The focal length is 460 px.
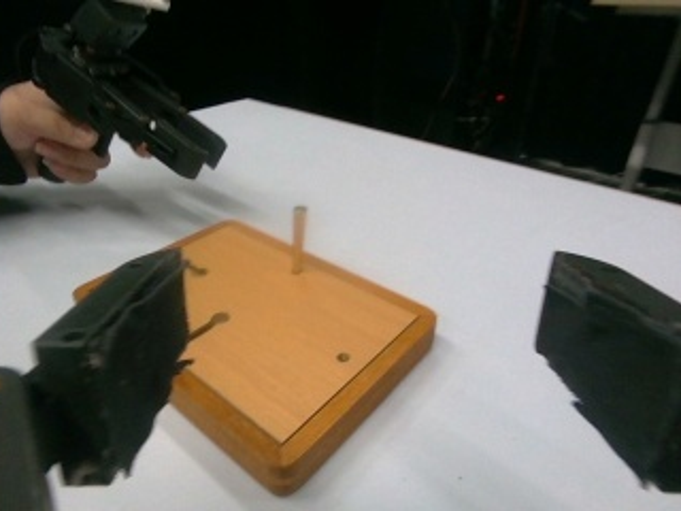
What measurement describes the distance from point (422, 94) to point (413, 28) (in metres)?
0.237

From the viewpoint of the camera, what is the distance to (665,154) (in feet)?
5.486

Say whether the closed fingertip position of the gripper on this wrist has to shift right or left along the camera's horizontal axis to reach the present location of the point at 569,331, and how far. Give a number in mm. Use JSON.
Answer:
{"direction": "right", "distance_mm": 40}

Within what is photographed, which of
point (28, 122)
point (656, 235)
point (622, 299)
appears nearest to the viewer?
point (622, 299)

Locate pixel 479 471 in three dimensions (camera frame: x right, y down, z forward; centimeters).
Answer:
(5.7, 8.9, 19.3)

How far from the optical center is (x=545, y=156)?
6.674ft

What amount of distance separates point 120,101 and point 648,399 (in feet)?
1.043

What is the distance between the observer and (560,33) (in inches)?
69.59

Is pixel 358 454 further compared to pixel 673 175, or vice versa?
pixel 673 175

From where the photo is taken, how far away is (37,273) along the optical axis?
0.308 m

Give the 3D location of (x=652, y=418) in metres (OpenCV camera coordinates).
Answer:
(0.047, 0.024, 0.071)

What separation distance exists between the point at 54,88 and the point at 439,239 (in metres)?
0.290

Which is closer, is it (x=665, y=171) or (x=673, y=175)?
(x=665, y=171)

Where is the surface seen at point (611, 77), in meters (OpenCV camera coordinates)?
(1.022, -0.672, 1.791)

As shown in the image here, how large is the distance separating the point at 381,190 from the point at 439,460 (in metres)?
0.282

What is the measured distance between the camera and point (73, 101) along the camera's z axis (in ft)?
0.971

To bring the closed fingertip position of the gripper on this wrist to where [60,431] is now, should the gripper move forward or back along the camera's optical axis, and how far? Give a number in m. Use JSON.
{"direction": "back", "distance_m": 0.049}

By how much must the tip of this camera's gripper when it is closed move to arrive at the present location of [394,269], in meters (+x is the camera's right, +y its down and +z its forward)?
(0.034, 0.003, 0.210)

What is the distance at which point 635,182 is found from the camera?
166.5 cm

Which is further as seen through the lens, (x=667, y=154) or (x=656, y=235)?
(x=667, y=154)

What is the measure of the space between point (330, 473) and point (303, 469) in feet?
0.059

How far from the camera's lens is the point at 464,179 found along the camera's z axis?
46.4 cm

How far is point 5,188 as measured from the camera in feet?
1.405

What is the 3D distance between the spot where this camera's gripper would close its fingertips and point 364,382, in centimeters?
10.4

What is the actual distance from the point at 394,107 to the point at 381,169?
1.509m

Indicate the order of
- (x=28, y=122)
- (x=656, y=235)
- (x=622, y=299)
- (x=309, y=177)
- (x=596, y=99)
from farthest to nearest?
(x=596, y=99)
(x=309, y=177)
(x=656, y=235)
(x=28, y=122)
(x=622, y=299)

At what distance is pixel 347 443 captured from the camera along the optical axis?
0.666 feet
